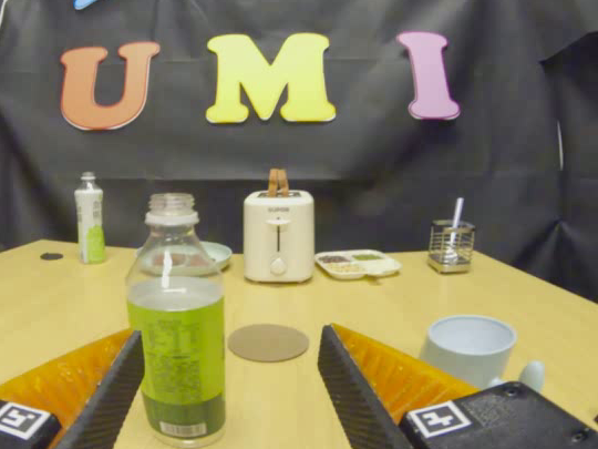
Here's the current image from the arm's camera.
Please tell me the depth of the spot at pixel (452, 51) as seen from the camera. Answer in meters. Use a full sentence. The camera sees the spot at pixel (452, 51) at a depth of 0.85 metres.
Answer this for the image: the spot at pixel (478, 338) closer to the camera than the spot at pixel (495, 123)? yep
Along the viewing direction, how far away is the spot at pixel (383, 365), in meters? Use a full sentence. From the lens, the spot at pixel (383, 365) is about 0.12 metres away.
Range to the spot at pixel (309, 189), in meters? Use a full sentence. The z-distance from the camera to the spot at pixel (309, 189) is 0.89 metres.
